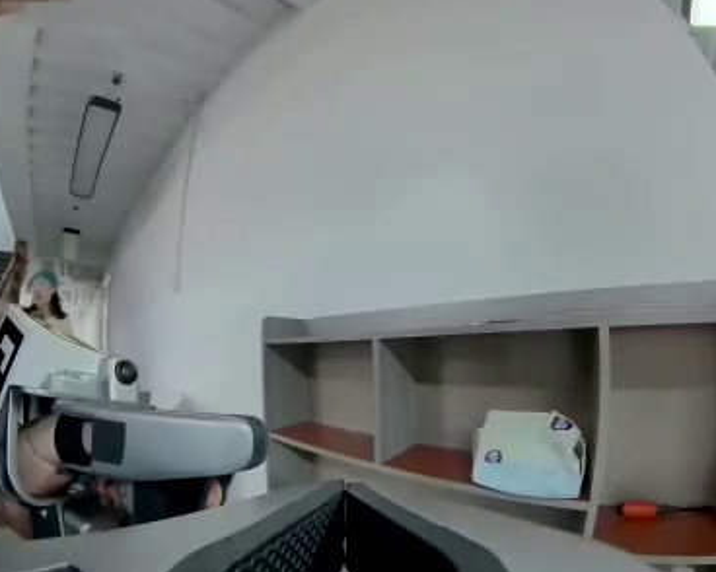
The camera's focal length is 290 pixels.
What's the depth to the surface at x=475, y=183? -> 21 inches
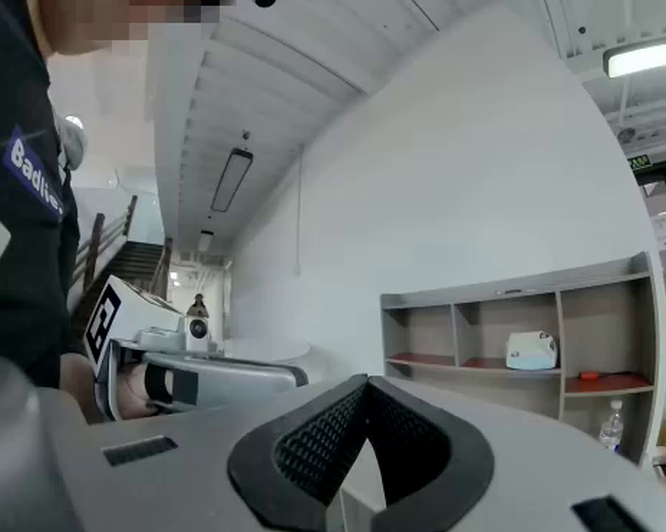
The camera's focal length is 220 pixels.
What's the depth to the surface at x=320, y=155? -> 69 inches
